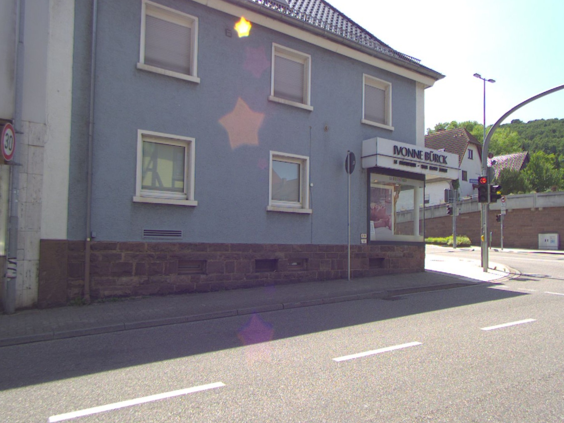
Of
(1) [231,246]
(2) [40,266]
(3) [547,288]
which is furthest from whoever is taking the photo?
(3) [547,288]

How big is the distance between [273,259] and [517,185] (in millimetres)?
44704

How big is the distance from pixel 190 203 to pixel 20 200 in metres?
3.28

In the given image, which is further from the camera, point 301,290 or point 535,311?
point 301,290

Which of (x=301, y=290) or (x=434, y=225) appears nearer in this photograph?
(x=301, y=290)

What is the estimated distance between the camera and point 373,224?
13.4 m

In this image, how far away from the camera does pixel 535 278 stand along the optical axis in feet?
40.5

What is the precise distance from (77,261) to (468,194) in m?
41.2

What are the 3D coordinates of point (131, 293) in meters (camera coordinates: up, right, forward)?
(-1.62, -3.11, 8.26)

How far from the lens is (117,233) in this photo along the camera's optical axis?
8.19m

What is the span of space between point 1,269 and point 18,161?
2408 mm

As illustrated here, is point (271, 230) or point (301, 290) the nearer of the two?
point (301, 290)

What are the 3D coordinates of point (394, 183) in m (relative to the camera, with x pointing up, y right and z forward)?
(0.92, 3.84, 14.29)

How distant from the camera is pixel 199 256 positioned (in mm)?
9191

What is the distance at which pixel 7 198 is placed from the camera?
6.99 metres

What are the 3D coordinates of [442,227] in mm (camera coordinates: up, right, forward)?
(-1618, 16961, 44134)

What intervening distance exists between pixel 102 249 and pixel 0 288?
2294mm

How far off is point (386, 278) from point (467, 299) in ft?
9.26

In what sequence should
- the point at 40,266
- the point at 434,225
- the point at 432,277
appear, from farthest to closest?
the point at 434,225 → the point at 432,277 → the point at 40,266

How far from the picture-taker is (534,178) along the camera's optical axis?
180 feet

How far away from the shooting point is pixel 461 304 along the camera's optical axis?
26.8 feet

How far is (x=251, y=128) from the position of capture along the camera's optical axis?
10205mm

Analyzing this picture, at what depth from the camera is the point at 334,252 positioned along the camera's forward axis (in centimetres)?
1159
